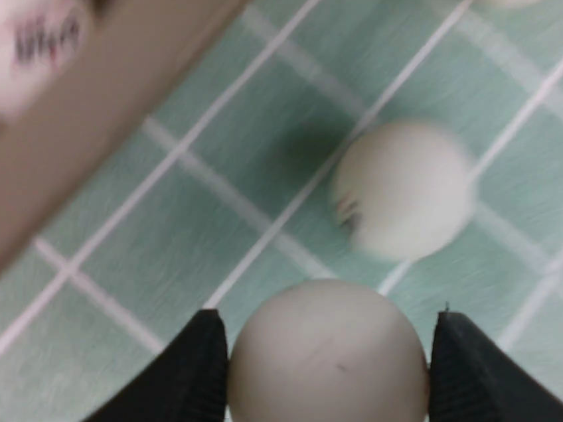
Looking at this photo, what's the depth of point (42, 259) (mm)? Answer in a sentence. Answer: Point (42, 259) has a depth from the camera of 183 millimeters.
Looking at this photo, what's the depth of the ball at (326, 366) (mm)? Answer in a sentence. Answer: The ball at (326, 366) has a depth from the camera of 103 millimeters.
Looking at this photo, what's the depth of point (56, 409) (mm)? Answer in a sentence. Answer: Point (56, 409) has a depth from the camera of 177 millimeters.
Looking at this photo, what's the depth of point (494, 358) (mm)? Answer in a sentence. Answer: Point (494, 358) has a depth from the camera of 95 millimeters.
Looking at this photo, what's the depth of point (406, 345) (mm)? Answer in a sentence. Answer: Point (406, 345) has a depth from the camera of 108 millimeters.
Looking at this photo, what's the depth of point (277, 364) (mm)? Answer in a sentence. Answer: Point (277, 364) has a depth from the camera of 105 millimeters.
